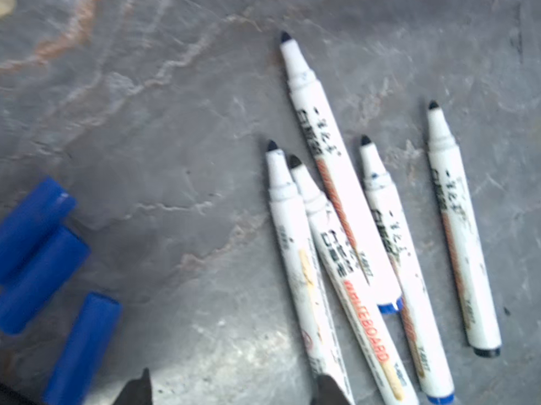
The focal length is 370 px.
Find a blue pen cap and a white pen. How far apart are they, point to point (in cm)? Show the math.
Blue pen cap: pixel (4, 251), depth: about 11.7 cm
White pen: pixel (445, 157), depth: about 18.4 cm
Offset across the image: about 18.2 cm
Depth offset = 18.4 - 11.7 = 6.7 cm
Straight-line distance = sqrt(offset across the image^2 + depth offset^2) = sqrt(18.2^2 + 6.7^2) = 19.4 cm
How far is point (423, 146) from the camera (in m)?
0.193
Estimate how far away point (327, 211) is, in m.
0.157
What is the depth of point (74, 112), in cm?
13.7
